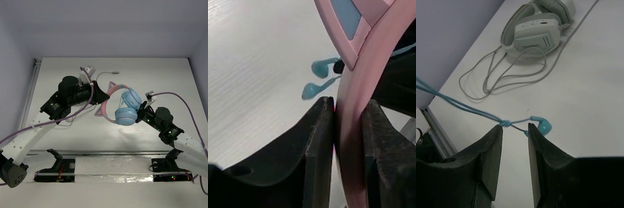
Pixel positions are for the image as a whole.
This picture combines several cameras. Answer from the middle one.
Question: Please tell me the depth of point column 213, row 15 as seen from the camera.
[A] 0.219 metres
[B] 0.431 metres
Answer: B

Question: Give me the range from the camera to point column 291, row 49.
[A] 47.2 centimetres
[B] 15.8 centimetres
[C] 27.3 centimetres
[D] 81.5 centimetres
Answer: A

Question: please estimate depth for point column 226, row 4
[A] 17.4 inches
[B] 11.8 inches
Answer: A

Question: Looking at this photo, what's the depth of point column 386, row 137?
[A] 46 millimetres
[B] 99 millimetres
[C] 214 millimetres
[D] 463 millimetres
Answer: B

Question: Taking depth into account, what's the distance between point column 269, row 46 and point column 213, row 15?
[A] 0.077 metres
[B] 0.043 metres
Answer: A

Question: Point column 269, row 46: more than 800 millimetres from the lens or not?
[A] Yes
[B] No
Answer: B

